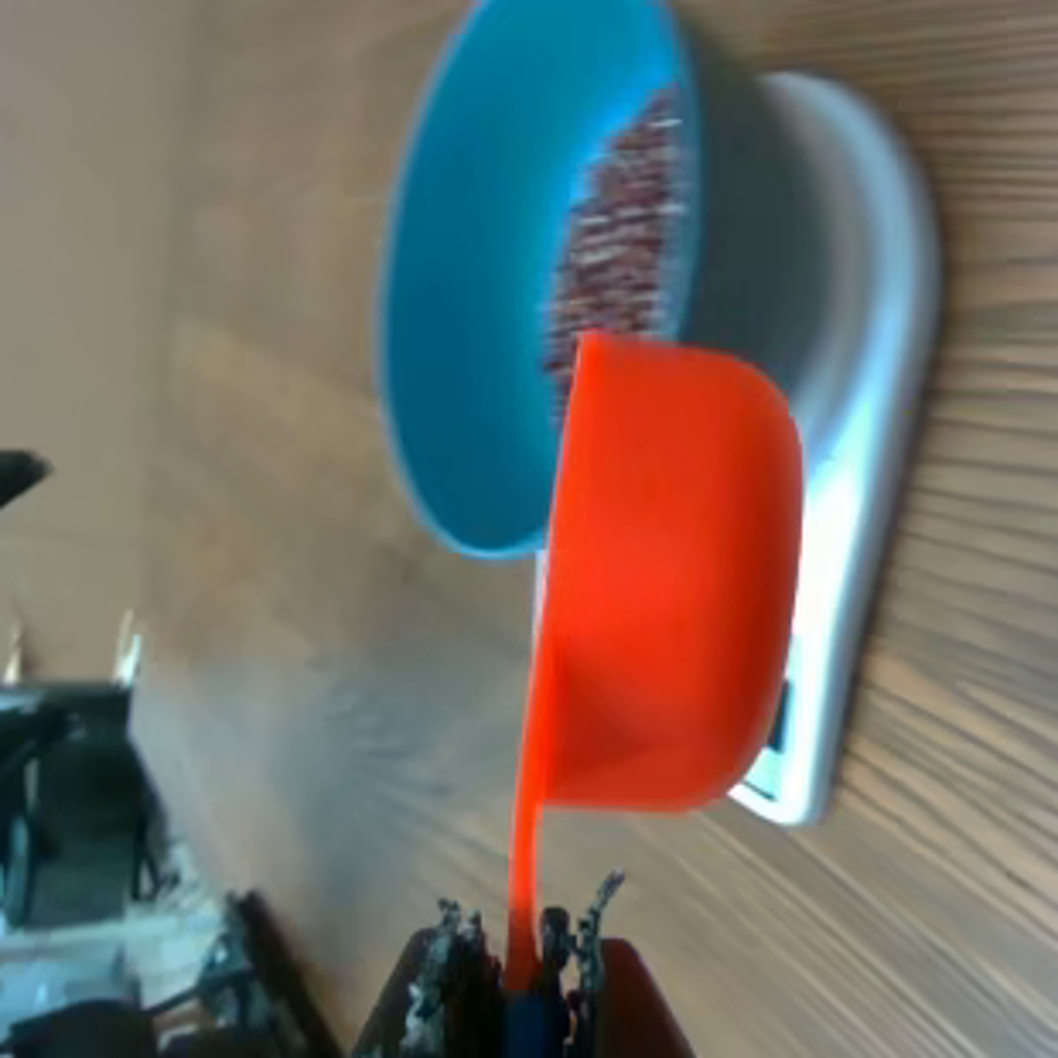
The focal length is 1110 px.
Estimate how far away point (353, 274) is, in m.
0.676
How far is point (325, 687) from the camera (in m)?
0.692
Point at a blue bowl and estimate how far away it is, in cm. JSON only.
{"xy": [564, 49], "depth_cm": 33.9}
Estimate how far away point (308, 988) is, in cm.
69.6
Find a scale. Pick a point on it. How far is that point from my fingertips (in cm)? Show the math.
Where the fingertips would meet: pixel (558, 995), depth ≈ 9.5 cm
Scale: pixel (854, 383), depth ≈ 30.4 cm
Forward = object depth − fingertip depth = 30.4 − 9.5 = 20.9 cm
Right of the fingertips ≈ 8.1 cm
Down from the fingertips ≈ -9.1 cm
Straight-line distance = √(forward² + right² + down²) = √(20.9² + 8.1² + (-9.1)²) = 24.2 cm
